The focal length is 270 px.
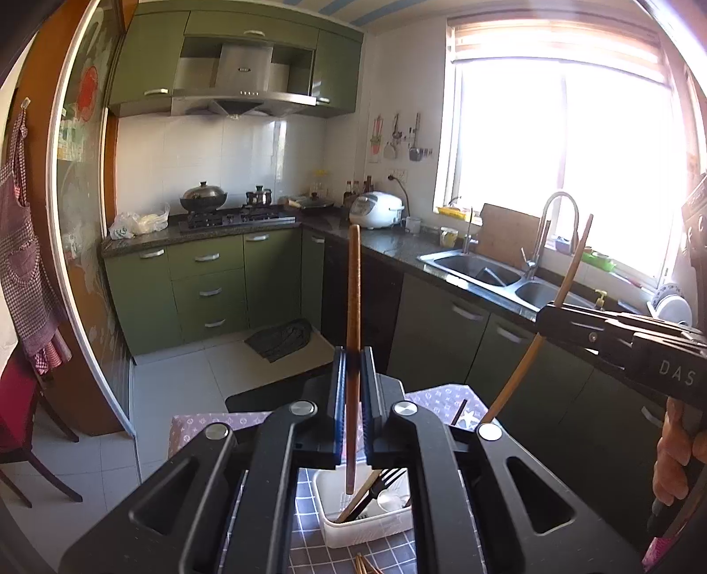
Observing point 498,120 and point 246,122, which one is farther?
point 246,122

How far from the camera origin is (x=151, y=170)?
54.16 inches

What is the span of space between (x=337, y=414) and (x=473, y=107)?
5.834 feet

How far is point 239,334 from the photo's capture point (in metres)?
1.781

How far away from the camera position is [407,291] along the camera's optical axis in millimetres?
1097

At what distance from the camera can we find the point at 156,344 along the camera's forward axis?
4.539 feet

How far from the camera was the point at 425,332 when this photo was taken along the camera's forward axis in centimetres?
105.9

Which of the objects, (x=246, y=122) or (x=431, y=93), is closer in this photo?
(x=431, y=93)

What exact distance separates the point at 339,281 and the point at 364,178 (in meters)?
0.895

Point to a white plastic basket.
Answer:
[353,527]

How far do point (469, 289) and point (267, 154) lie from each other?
1.806 m

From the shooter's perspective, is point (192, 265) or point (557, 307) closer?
point (557, 307)

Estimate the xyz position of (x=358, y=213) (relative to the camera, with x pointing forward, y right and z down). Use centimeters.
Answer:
(158.5, 4.4, -45.4)

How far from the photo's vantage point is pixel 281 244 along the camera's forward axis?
167.4 centimetres

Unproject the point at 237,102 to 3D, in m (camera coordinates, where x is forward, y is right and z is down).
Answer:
(1.307, -0.721, -1.183)

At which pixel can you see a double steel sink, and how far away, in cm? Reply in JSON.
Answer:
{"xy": [494, 275], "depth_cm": 102.3}

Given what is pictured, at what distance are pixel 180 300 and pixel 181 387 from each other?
0.522m

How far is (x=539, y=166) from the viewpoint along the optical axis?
1045 mm

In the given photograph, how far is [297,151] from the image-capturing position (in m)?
2.014
